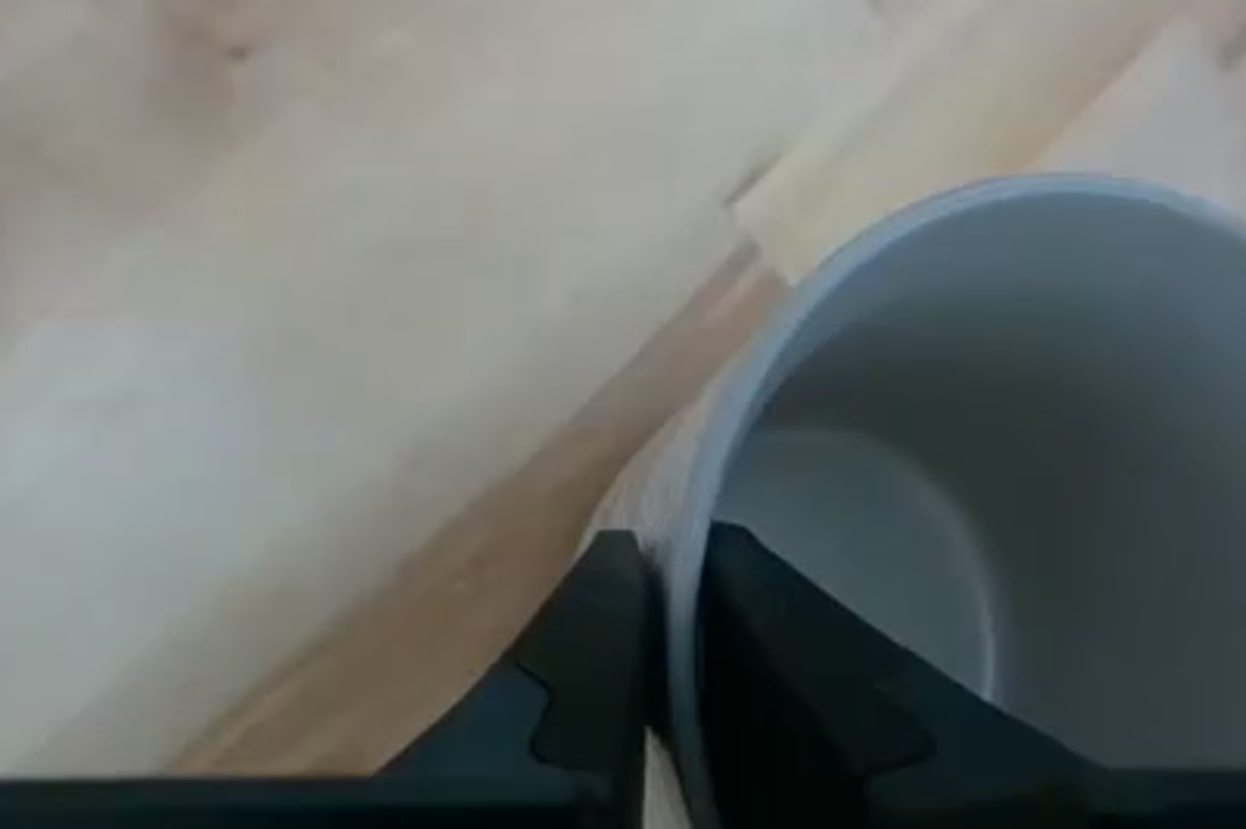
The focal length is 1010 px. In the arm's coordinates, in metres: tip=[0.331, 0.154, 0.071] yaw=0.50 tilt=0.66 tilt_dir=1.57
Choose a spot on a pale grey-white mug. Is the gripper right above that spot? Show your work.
Pale grey-white mug: at (1079, 437)
Where the gripper would land: (483, 597)
Offset right in the picture ≈ 0.072 m
Offset up in the picture ≈ 0.021 m
Picture right, in the arm's axes = (cos(yaw), sin(yaw)) = (cos(0.50), sin(0.50)) = (0.878, 0.479)
Picture up, in the arm's axes = (-sin(yaw), cos(yaw)) = (-0.479, 0.878)
Move = offset right * picture right + offset up * picture up = 0.072 * (0.878, 0.479) + 0.021 * (-0.479, 0.878) = (0.053, 0.053) m
New position = tip + move = (0.331, 0.154) + (0.053, 0.053) = (0.384, 0.207) m
Distance to move = sqrt(0.053^2 + 0.053^2) = 0.075 m
Lined up (within 0.02 m)? 0.075 >= 0.02, so no
